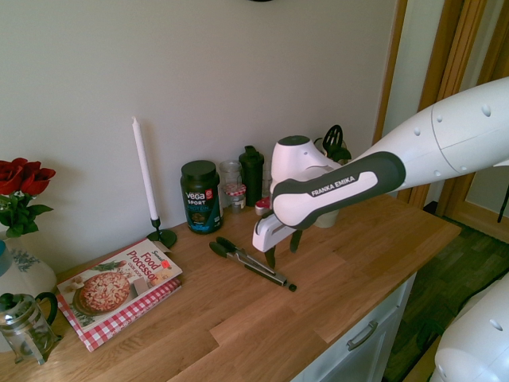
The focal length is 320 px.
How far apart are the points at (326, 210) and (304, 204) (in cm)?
4.1
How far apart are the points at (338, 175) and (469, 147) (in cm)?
17.7
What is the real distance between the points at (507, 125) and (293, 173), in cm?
37.2
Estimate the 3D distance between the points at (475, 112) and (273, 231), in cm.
46.3
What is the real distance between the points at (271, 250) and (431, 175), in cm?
42.4
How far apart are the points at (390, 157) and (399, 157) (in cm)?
1.2
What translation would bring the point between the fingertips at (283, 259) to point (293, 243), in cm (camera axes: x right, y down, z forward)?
2.9, -4.0, 0.7
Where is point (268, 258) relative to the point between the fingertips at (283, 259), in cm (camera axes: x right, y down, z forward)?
-4.3, -1.2, -4.5
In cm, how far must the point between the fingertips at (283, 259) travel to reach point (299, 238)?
7.2
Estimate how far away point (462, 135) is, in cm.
40.4
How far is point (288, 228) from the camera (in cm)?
78.0
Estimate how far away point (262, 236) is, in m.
0.728
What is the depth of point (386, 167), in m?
0.461
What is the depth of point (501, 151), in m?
0.393
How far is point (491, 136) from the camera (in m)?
0.386
